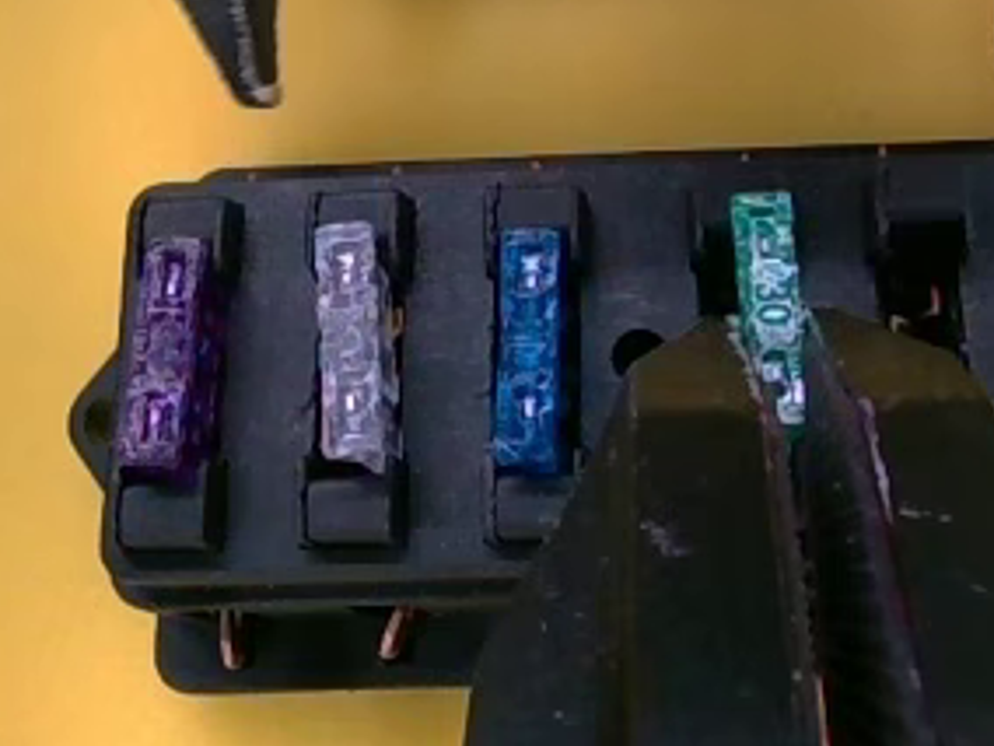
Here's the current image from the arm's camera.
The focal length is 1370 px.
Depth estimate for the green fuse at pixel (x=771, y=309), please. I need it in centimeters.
~10.9 cm

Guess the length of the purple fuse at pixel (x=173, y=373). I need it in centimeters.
~2.0 cm

